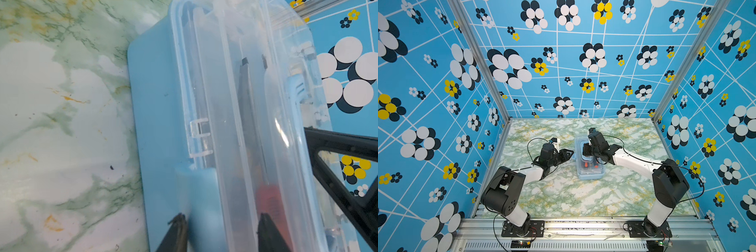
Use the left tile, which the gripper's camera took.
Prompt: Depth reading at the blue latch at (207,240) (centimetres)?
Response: 9.0 cm

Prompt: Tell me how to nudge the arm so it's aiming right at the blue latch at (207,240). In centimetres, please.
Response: 0.5 cm left / 0.2 cm down

